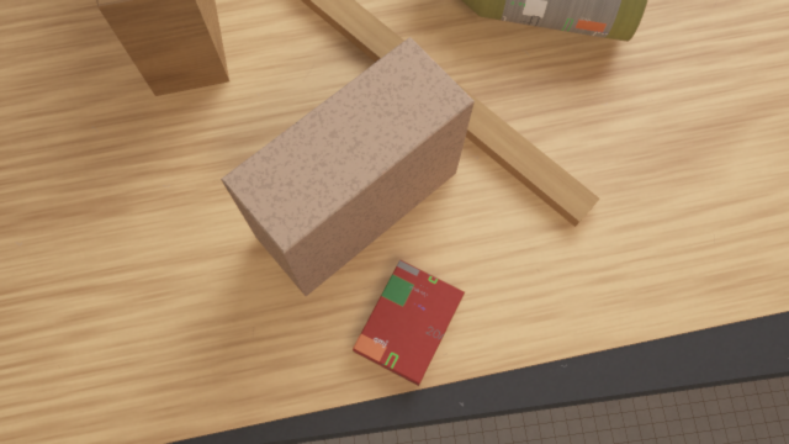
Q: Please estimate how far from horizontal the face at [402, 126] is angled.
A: approx. 0°
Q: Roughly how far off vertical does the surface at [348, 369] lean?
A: approx. 90°
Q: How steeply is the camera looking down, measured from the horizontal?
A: approx. 72°
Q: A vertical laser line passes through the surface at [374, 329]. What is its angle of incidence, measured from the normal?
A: approx. 0°
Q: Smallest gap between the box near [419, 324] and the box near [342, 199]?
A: approx. 0.8 inches
